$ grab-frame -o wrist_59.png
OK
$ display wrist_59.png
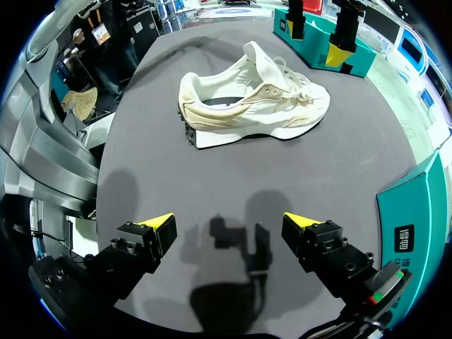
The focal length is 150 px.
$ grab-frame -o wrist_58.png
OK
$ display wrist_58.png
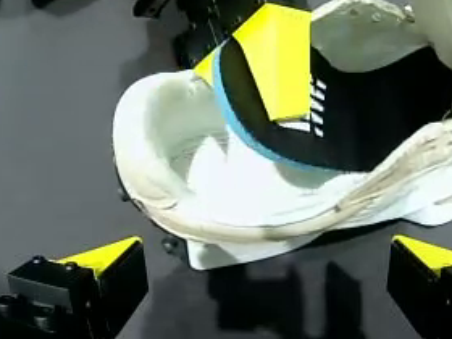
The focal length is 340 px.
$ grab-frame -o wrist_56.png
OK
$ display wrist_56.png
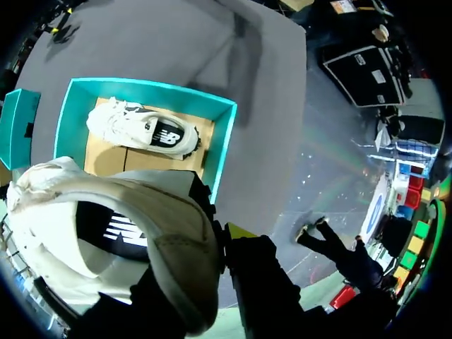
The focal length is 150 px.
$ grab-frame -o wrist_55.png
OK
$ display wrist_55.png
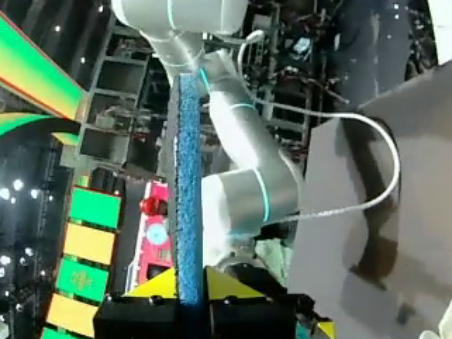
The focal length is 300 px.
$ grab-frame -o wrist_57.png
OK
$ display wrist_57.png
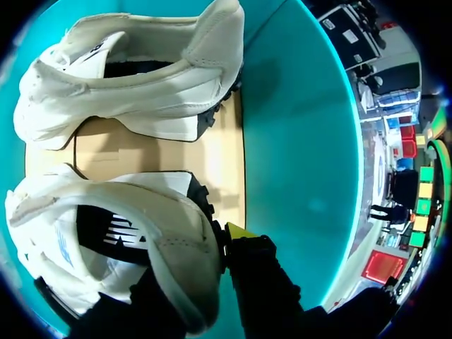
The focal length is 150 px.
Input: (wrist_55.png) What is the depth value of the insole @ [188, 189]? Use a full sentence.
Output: The distance from the camera to the insole @ [188, 189] is 0.092 metres.
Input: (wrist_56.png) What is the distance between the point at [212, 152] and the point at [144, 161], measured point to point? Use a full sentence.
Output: Measured in 3D, the distance from the point at [212, 152] to the point at [144, 161] is 0.178 metres.
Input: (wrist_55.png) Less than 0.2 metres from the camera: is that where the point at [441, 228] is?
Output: No.
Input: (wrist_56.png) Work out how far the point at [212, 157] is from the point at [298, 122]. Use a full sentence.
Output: distance from the point at [212, 157] to the point at [298, 122] is roughly 0.338 metres
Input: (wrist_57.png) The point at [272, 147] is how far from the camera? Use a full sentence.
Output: From the look of it, the point at [272, 147] is 0.125 metres from the camera.
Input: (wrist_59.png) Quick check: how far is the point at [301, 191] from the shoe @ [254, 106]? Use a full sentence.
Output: The Euclidean distance from the point at [301, 191] to the shoe @ [254, 106] measures 0.152 metres.
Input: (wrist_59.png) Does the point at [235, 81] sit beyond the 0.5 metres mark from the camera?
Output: No.
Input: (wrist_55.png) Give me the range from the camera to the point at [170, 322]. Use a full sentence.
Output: The image puts the point at [170, 322] at a depth of 0.072 metres.
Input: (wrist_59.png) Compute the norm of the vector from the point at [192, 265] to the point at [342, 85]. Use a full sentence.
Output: The distance separating the point at [192, 265] and the point at [342, 85] is roughly 0.590 metres.
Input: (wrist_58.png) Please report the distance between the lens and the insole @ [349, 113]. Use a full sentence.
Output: The image puts the insole @ [349, 113] at a depth of 0.142 metres.
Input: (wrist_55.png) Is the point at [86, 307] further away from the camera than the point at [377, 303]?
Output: Yes.
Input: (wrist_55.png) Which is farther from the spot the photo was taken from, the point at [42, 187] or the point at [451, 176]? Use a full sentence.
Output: From the camera's viewpoint, the farther of the point at [42, 187] and the point at [451, 176] is the point at [42, 187].
